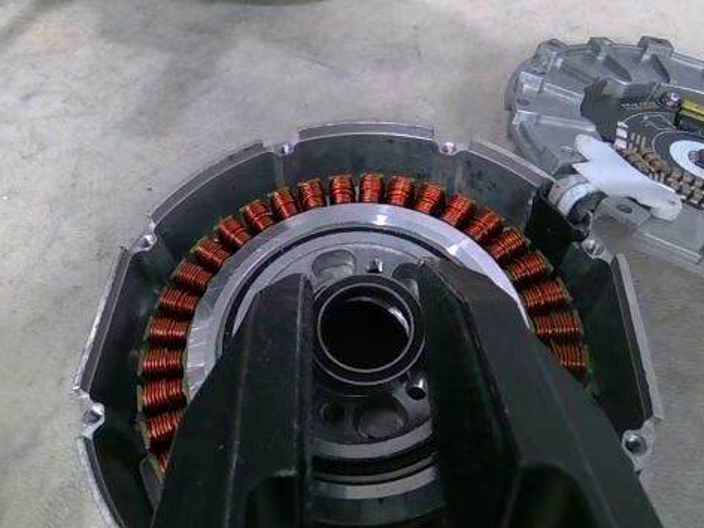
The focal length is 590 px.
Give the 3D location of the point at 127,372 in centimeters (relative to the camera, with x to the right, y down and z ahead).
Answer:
(-4.0, 1.9, 10.3)

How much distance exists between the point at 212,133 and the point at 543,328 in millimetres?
106

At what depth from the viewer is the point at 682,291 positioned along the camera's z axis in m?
0.128

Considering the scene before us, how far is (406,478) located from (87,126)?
0.463ft

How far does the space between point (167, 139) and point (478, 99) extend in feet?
0.291

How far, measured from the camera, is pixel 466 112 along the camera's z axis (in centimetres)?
16.3

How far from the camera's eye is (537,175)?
11.4cm

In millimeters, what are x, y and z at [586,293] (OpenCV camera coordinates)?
(42, 5, 110)

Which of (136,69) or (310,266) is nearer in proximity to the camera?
(310,266)

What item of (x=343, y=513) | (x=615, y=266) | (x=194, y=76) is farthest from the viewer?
(x=194, y=76)

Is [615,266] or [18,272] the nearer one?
[615,266]

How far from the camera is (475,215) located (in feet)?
0.390

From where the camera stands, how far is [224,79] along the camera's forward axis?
17.8 centimetres

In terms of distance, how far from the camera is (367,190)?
0.121m

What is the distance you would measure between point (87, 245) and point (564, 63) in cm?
12.8

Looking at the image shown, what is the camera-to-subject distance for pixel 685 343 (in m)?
0.122

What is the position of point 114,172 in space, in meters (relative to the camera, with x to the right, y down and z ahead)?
(-0.066, -0.025, 0.159)

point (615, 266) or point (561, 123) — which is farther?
point (561, 123)

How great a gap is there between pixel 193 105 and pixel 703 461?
15.1 centimetres

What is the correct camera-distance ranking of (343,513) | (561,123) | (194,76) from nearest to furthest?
(343,513) < (561,123) < (194,76)

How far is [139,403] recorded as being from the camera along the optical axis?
98 mm

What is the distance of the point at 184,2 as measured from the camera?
203 millimetres

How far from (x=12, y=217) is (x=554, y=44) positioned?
5.89 inches
